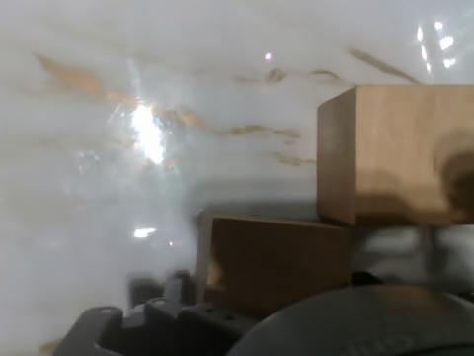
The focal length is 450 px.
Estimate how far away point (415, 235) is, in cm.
25.2
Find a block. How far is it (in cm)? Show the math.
Location: (402, 133)
Opposite edges: (401, 86), (401, 224)
Apparent size = 224 - 86 = 138 px
True size ~ 5.9 cm
Distance from the camera = focal length * true size / apparent size = 450 * 5.9 / 138 = 19.2 cm
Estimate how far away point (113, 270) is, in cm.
24.5
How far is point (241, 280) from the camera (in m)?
0.18
